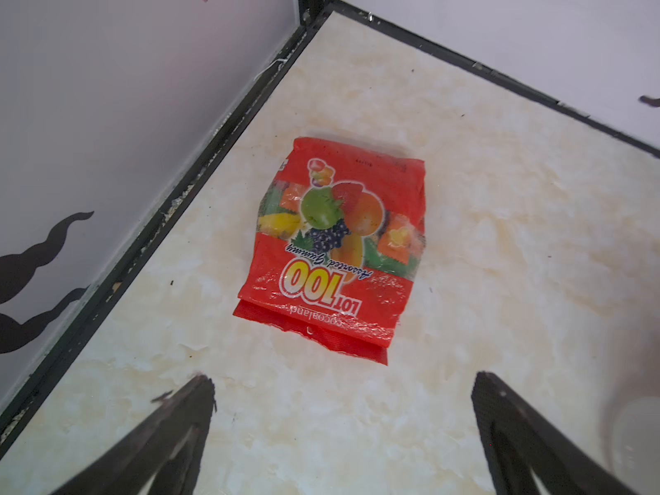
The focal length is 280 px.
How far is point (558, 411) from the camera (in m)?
0.250
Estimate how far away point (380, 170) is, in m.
0.255
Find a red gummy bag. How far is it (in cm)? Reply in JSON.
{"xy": [341, 217], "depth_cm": 24.3}
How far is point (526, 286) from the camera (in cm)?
28.5
